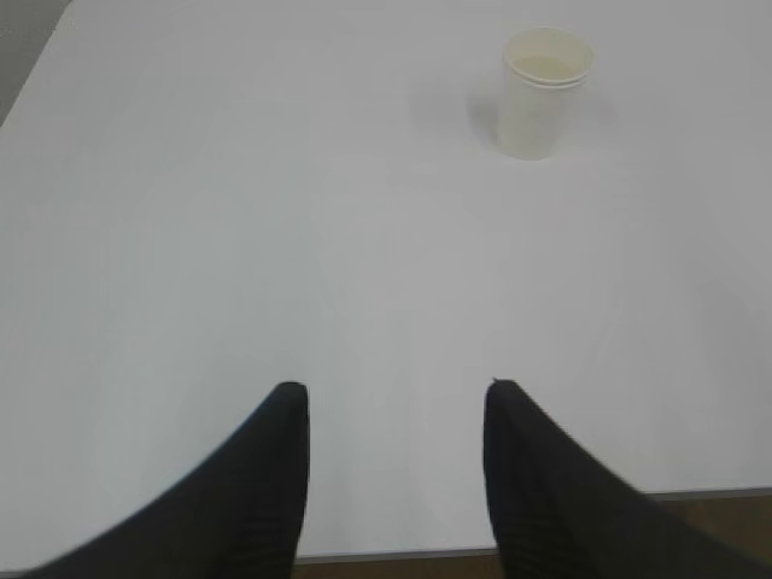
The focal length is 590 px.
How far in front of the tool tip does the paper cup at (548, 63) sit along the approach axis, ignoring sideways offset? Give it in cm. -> 41.2 cm or so.
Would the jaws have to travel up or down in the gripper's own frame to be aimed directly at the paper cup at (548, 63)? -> Shift up.
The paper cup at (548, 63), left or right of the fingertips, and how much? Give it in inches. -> I'd say 5.0 in to the right.
